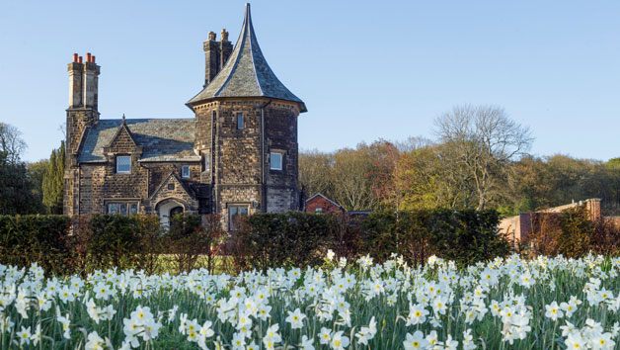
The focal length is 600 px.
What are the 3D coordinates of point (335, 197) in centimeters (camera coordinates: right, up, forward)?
(247, -218, 5850)

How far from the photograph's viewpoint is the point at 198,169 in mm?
34125

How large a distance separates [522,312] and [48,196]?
51408mm

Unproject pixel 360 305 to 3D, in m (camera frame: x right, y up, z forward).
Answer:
(0.53, -1.36, 6.25)

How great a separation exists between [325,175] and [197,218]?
45.8 metres

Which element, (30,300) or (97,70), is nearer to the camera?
(30,300)

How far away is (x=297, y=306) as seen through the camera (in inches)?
228

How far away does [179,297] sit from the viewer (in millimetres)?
6672

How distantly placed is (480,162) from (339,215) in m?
36.5

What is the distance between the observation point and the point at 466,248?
13.2m

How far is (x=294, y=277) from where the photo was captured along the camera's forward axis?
20.7 feet

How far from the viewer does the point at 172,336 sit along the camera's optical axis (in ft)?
15.1

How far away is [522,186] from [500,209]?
3.79 m

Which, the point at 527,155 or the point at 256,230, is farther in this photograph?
the point at 527,155

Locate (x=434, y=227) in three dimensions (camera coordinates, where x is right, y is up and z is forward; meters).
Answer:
(2.78, -1.18, 13.29)

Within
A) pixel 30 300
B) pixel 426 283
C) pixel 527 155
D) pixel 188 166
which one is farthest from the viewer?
pixel 527 155

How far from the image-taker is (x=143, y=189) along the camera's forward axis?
35.1 meters

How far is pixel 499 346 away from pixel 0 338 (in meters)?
3.97

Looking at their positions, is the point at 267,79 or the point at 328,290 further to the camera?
the point at 267,79

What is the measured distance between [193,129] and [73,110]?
802 cm

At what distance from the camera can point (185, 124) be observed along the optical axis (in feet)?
124

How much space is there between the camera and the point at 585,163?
195ft

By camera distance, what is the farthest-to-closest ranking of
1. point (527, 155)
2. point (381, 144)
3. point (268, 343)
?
point (381, 144), point (527, 155), point (268, 343)
